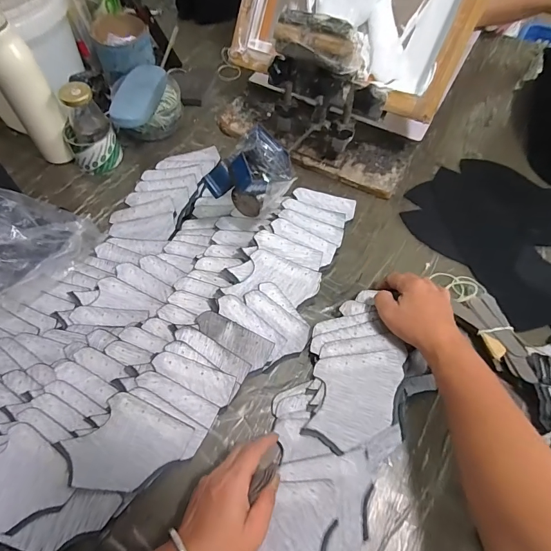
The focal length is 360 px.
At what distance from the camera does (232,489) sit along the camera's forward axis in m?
0.319

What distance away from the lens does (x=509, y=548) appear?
0.280 m

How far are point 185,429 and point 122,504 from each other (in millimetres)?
98

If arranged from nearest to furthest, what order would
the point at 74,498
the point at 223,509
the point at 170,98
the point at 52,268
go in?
the point at 223,509 < the point at 74,498 < the point at 52,268 < the point at 170,98

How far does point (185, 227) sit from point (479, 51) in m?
0.760

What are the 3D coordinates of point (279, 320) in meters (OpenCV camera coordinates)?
(0.003, 0.062, 0.479)

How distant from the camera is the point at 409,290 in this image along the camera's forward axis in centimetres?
44.7

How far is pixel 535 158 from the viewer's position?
2.206ft

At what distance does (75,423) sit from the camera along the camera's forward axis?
38.9 centimetres

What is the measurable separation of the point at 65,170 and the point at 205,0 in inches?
20.97

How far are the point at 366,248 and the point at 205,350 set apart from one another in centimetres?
29.4

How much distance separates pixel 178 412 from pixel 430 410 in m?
0.300

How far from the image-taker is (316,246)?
1.776 ft

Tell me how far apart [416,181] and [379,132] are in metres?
0.122

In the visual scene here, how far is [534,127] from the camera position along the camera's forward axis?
68.1cm

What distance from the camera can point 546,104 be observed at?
675mm

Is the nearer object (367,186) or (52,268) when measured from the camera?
(52,268)

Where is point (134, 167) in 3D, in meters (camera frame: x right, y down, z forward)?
(-0.253, -0.191, 0.630)

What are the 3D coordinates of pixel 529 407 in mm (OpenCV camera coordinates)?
(302, 159, 446)

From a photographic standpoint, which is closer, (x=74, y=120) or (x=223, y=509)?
(x=223, y=509)

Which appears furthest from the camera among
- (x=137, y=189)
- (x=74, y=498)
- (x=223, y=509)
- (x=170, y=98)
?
(x=170, y=98)

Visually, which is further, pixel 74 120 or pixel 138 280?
pixel 74 120

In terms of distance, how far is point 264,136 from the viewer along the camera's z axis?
1.579ft
